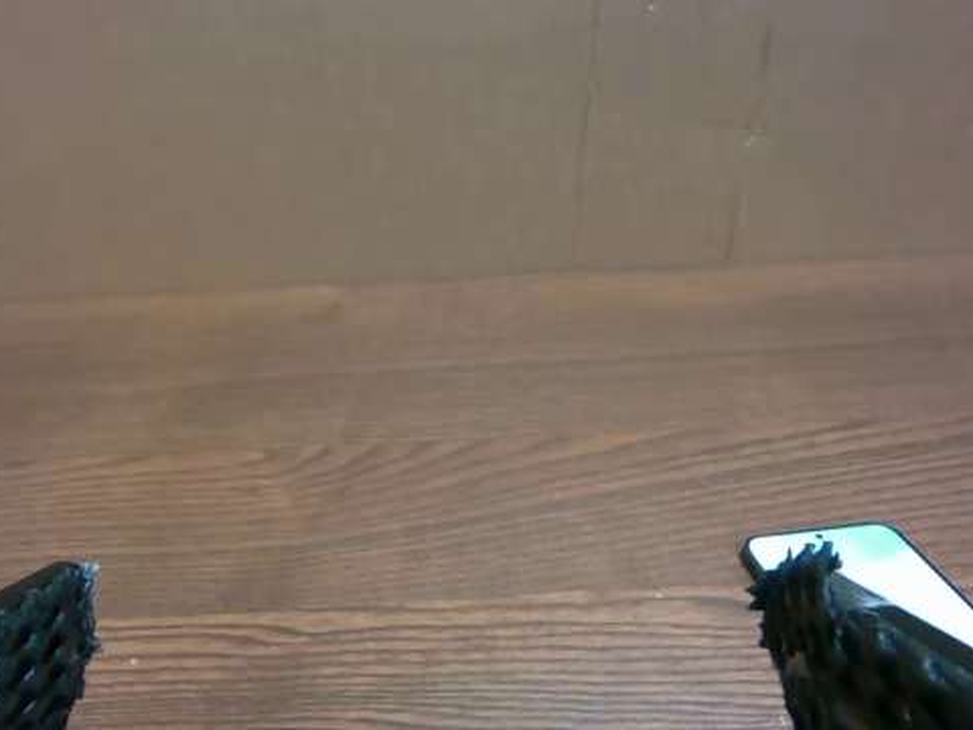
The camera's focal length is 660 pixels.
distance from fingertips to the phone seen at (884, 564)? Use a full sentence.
The phone seen at (884, 564) sits 29.6 cm from the gripper's fingertips.

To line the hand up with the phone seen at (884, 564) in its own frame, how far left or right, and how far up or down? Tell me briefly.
Shift 21.3 cm to the right and 13.6 cm down.

